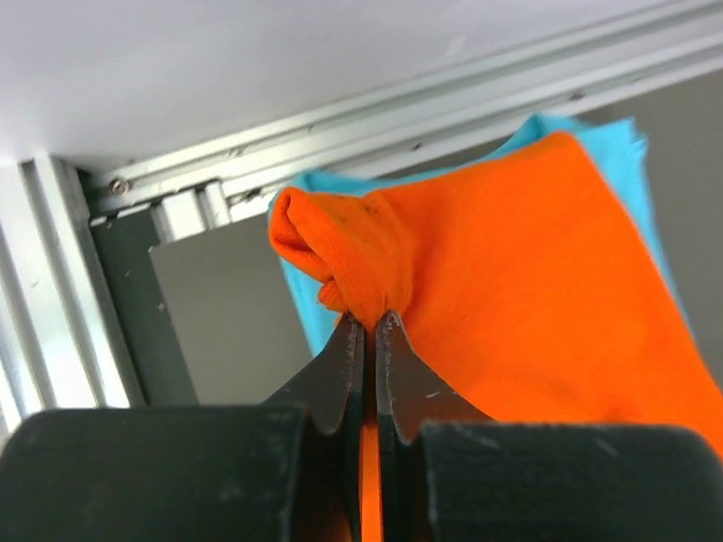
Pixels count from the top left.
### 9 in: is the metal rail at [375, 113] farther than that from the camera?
yes

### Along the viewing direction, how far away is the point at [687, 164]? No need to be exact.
32 cm

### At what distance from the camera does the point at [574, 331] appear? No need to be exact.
23 cm

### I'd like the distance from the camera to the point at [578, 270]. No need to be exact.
24 cm

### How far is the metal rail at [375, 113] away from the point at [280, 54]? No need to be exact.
10 cm

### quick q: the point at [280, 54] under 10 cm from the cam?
no

